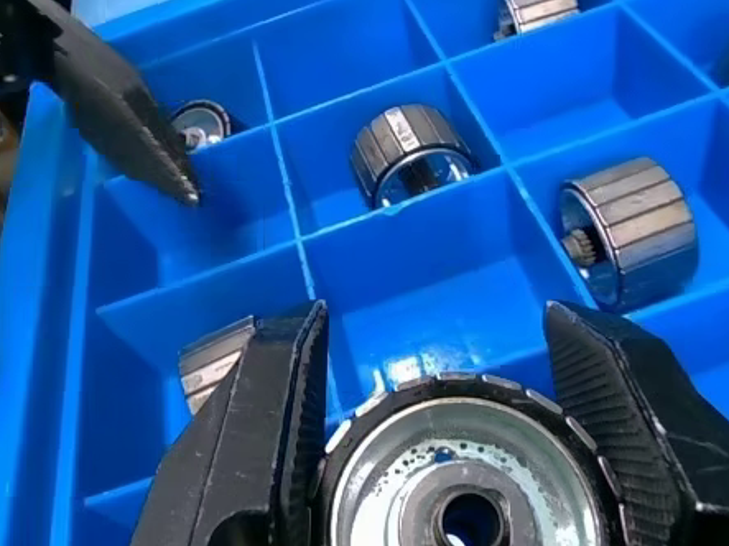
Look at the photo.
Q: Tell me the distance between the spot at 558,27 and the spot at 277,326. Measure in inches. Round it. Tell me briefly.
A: About 5 inches.
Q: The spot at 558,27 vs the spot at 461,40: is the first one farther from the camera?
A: No.
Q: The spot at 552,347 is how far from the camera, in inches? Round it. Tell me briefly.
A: Close to 4 inches.
